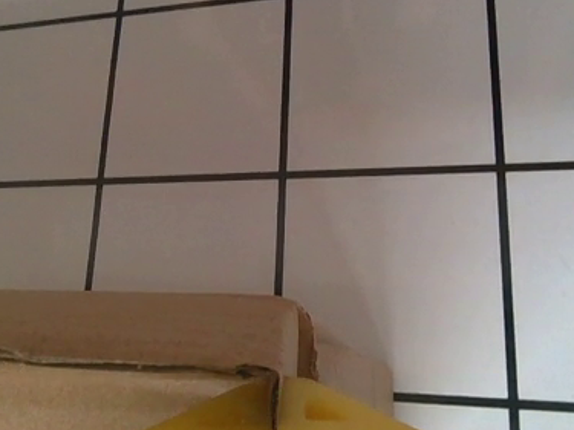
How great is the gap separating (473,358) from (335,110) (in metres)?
0.130

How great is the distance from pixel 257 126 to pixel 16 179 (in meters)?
0.142

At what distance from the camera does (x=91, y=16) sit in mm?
344

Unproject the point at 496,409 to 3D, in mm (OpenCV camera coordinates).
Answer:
(85, 79, 252)

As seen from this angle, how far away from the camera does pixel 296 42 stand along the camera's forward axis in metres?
0.310

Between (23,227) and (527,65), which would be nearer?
(527,65)

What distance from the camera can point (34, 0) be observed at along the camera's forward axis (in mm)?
357

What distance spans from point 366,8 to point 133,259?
173 mm

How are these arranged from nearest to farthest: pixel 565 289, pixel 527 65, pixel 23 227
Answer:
1. pixel 565 289
2. pixel 527 65
3. pixel 23 227

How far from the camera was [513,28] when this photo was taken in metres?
0.286

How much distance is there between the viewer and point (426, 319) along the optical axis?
10.47 inches

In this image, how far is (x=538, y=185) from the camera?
268mm

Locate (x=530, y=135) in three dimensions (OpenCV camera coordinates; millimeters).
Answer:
(109, -36, 273)

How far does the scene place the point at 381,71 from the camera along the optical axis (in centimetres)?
29.6

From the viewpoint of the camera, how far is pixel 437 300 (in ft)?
0.875

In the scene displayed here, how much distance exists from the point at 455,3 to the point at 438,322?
15.3cm

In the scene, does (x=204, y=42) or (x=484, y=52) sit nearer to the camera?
(x=484, y=52)

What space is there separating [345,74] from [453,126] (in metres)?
0.059

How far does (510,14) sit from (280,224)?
0.485 feet

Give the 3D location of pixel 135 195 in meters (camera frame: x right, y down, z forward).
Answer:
(-0.079, -0.010, 0.311)

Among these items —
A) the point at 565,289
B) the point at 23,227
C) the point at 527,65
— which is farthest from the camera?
the point at 23,227

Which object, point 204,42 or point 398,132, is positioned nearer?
point 398,132

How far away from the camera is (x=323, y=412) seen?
0.082m
